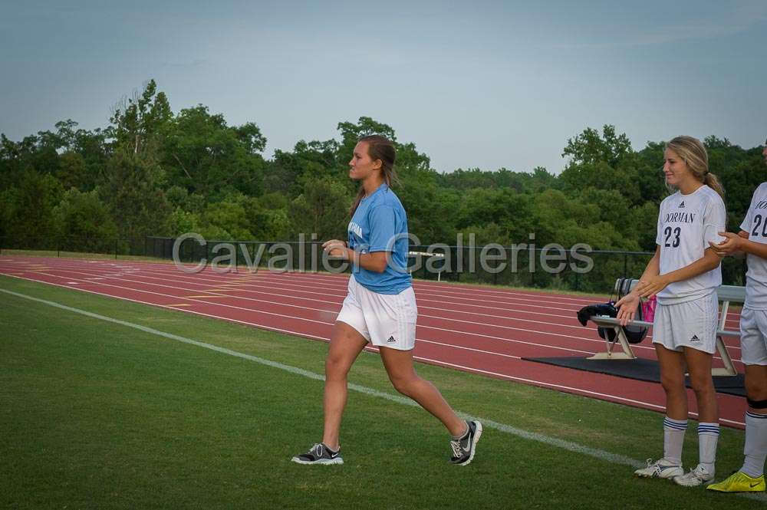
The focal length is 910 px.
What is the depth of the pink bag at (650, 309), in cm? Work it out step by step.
Edge pixels: (651, 296), (647, 322)
Actual span ≈ 36.1 cm
Apparent span = √((651 − 647)² + (322 − 296)²) = 26 px
Distance from the camera = focal length × actual span ÷ apparent span = 910 × 36.1 ÷ 26 = 1263.5 cm
